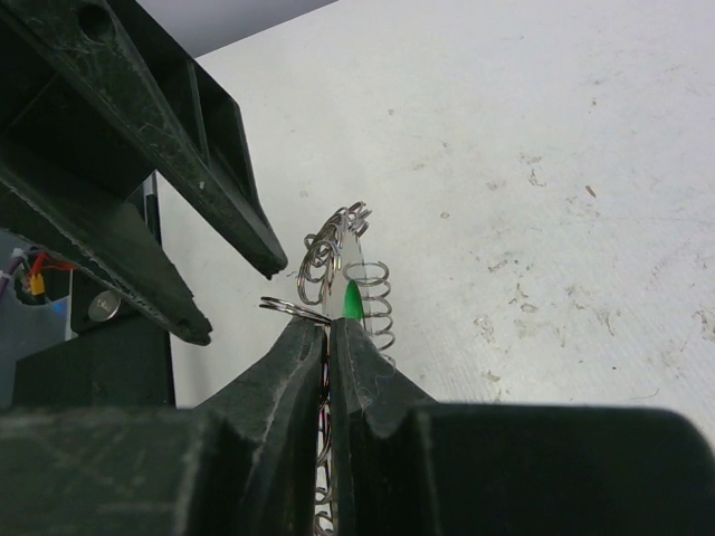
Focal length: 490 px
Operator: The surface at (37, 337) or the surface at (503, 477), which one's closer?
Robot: the surface at (503, 477)
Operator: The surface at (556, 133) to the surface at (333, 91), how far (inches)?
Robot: approximately 8.8 inches
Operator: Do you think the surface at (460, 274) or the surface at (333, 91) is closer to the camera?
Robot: the surface at (460, 274)
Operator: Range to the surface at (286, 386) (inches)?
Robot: approximately 3.4 inches
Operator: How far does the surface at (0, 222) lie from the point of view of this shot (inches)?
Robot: approximately 5.1 inches
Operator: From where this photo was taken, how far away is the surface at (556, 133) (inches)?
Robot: approximately 16.2 inches
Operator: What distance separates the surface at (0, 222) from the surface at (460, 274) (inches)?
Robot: approximately 11.4 inches
